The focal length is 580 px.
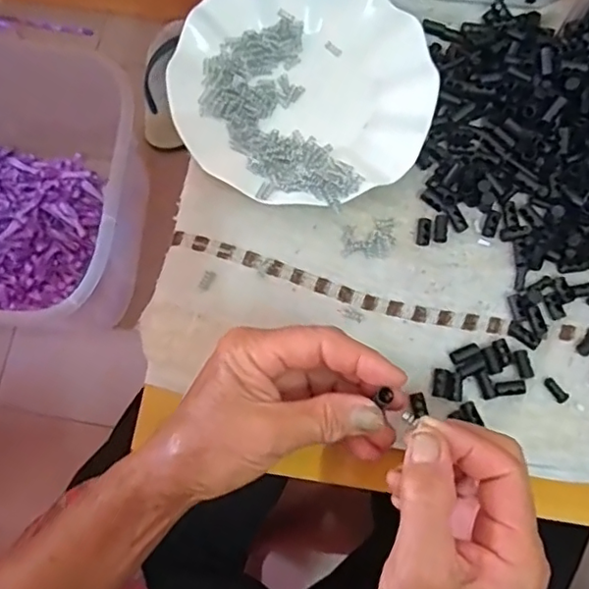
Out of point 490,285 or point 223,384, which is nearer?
point 223,384

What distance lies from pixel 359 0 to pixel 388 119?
99mm

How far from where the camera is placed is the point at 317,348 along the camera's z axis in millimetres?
296

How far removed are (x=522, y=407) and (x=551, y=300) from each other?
7.3cm

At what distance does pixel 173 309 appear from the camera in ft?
1.267

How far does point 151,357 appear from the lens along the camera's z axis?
1.262 ft

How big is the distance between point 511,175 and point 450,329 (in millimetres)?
116

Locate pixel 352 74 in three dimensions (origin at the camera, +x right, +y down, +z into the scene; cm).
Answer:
(4.3, -16.3, 42.6)

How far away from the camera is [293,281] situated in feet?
1.291

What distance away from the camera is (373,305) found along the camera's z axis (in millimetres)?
391

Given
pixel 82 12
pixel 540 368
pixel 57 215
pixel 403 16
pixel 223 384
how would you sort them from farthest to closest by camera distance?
pixel 82 12 > pixel 57 215 > pixel 403 16 > pixel 540 368 > pixel 223 384

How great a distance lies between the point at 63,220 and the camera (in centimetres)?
87.8

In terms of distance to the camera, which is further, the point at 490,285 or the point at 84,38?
the point at 84,38

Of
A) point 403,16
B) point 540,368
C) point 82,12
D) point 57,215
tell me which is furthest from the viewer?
point 82,12

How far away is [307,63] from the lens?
1.404ft

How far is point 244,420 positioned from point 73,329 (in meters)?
0.701

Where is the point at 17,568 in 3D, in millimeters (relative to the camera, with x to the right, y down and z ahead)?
(-149, 147, 315)

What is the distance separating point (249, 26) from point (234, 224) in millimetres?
149

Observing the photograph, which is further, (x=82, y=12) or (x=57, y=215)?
(x=82, y=12)

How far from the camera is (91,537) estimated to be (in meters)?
0.307

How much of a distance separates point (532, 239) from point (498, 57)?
13.1 centimetres

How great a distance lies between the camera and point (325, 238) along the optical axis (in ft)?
1.315

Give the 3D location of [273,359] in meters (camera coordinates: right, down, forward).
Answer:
(-0.011, 0.033, 0.294)
